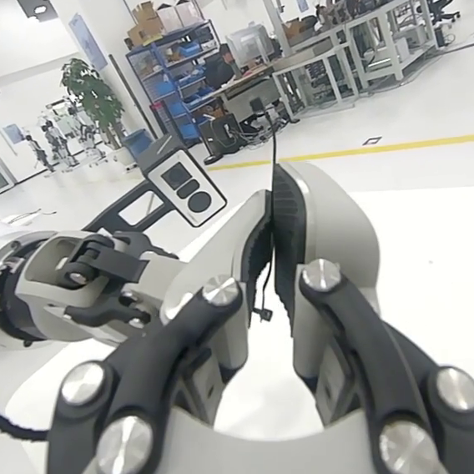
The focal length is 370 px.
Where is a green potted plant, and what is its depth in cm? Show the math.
Pixel: (88, 88)
Edges: (66, 62), (123, 133)
Apparent size = sqrt((123 - 66)**2 + (133 - 62)**2) = 91 px
Real size ~ 133.5 cm
Depth = focal length * real size / apparent size = 370 * 133.5 / 91 = 542.8 cm
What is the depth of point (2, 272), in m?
0.21
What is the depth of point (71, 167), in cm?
640.1
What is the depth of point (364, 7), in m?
3.99
